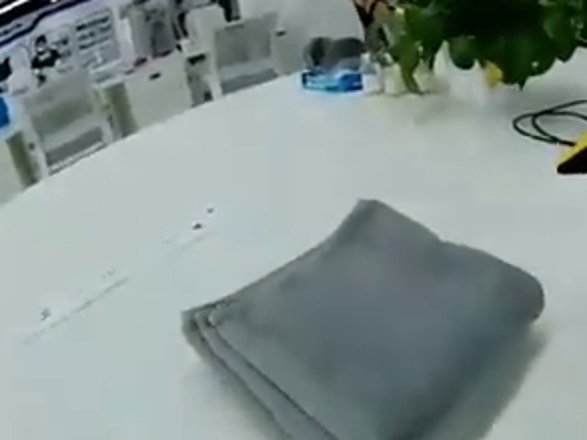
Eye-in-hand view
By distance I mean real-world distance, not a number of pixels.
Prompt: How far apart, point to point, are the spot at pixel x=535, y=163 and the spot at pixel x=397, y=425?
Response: about 42.5cm

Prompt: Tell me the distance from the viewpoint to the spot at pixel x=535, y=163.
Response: about 47.3cm

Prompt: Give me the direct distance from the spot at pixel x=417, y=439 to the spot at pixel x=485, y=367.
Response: about 6.2cm

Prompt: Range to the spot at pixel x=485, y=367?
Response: about 21.1cm

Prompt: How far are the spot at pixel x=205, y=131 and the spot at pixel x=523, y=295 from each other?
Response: about 71.5cm

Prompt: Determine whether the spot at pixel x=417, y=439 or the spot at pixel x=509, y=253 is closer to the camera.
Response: the spot at pixel x=417, y=439

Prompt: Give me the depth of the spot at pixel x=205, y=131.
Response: about 83.5cm

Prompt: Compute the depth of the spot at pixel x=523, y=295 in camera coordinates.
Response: about 23.9cm

